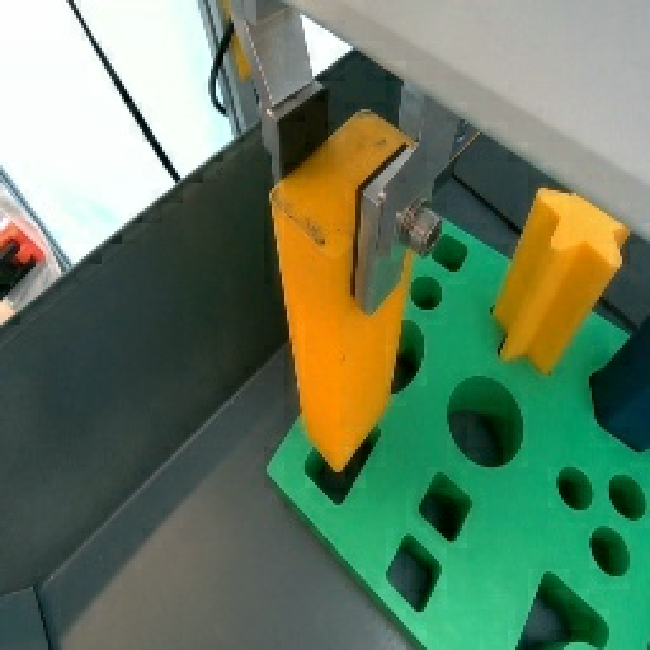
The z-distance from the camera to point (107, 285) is 0.265m.
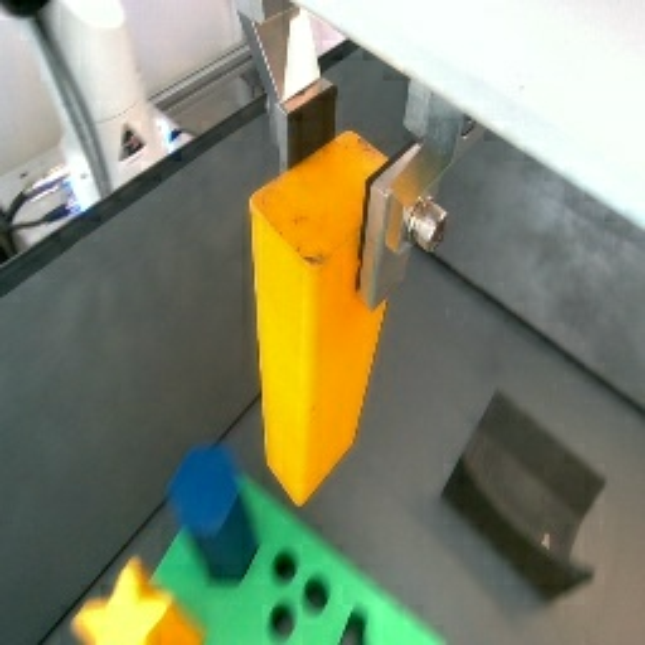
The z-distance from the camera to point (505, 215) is 0.533m.
